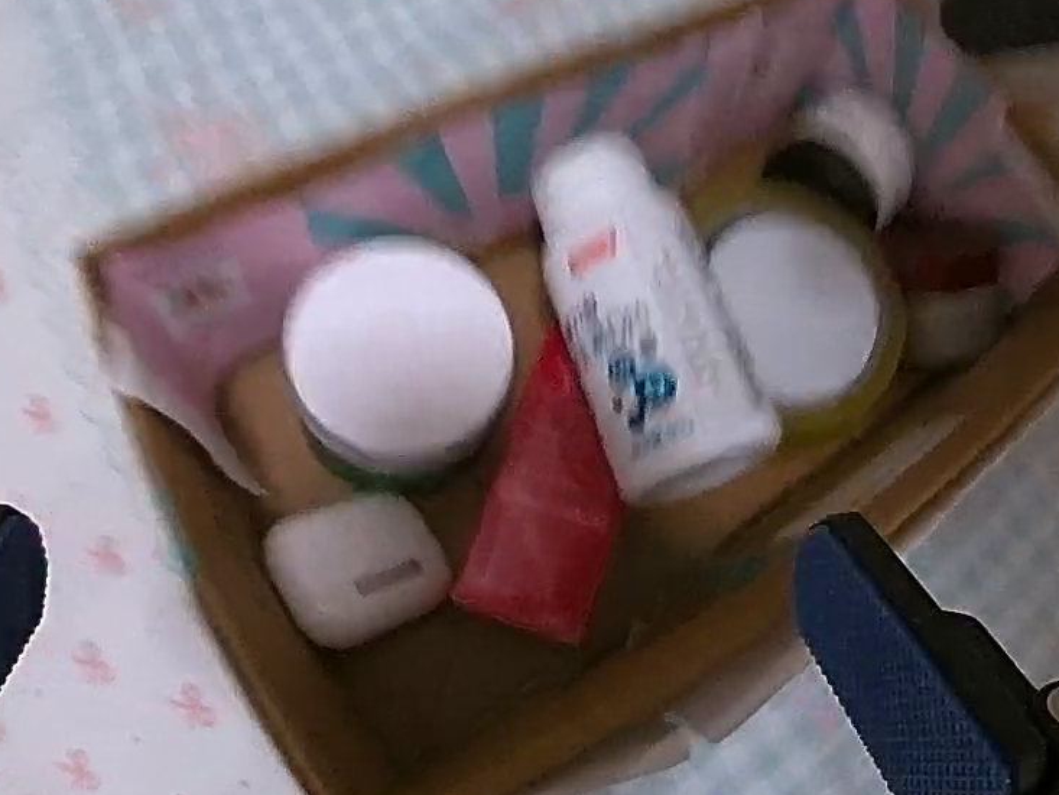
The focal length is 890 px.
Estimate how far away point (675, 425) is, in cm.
25.1
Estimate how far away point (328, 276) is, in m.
0.305
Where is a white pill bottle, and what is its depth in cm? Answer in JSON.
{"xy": [643, 327], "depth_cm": 26.2}
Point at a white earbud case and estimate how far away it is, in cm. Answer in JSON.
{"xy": [351, 573], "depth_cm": 27.3}
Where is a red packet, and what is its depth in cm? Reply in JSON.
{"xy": [546, 499], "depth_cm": 26.9}
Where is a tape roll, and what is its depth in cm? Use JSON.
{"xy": [806, 312], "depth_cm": 29.3}
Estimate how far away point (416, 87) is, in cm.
40.3
